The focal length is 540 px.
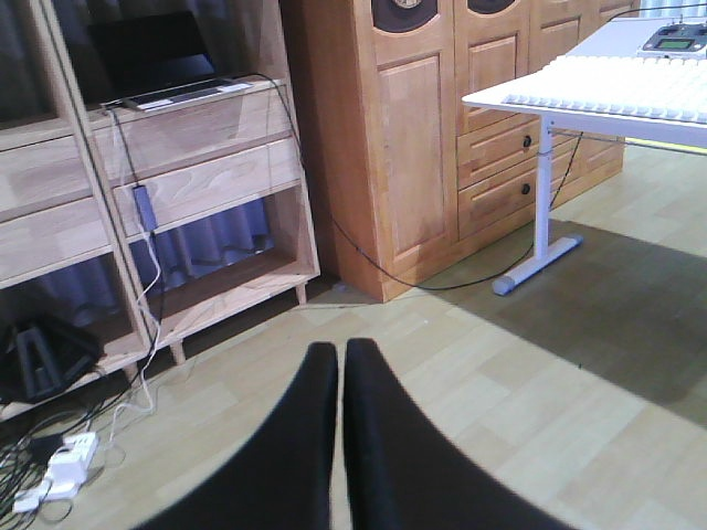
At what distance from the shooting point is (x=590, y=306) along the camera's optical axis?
1718mm

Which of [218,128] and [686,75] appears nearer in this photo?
[686,75]

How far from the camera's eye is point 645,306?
1.683 meters

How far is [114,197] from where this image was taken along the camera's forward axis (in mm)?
1404

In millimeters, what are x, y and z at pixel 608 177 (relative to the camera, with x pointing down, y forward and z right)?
(-307, 2590, 1258)

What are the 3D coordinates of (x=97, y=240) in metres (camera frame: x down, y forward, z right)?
(-0.006, 1.412, -0.621)

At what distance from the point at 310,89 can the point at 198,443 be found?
107.7cm

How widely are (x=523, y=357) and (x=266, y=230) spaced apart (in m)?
1.082

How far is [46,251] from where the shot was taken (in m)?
1.350

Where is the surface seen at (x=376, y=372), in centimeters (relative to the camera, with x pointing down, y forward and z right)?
(2.4, 9.9, 0.7)

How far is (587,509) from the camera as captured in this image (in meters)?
1.106

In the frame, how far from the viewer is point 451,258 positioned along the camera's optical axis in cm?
202.3

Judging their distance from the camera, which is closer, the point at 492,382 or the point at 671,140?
the point at 671,140

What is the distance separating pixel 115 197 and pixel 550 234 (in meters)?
1.600

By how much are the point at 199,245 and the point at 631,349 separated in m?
1.438

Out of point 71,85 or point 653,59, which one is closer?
point 71,85

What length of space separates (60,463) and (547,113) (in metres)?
1.463

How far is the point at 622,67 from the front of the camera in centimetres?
139.8

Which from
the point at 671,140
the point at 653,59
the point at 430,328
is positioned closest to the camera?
the point at 671,140

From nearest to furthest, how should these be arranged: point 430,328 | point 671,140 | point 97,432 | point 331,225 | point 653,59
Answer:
point 671,140 → point 653,59 → point 97,432 → point 430,328 → point 331,225

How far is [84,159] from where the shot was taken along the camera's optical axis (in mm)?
1337

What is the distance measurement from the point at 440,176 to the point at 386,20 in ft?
1.817

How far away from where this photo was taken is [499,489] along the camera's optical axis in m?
0.065
